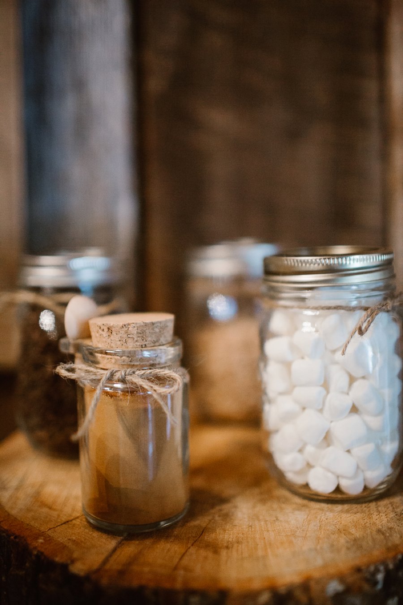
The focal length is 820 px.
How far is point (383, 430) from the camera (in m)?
0.45
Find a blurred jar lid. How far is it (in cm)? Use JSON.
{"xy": [69, 270], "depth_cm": 51.9}
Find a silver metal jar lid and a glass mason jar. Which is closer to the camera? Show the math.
Silver metal jar lid: pixel (328, 266), depth ≈ 44.7 cm
Glass mason jar: pixel (45, 335), depth ≈ 51.5 cm
Compare the depths: 44.7 < 51.5
Answer: silver metal jar lid
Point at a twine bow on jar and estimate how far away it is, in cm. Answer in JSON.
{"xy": [125, 378], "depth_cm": 42.5}
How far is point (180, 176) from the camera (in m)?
0.66
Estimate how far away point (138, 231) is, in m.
0.67
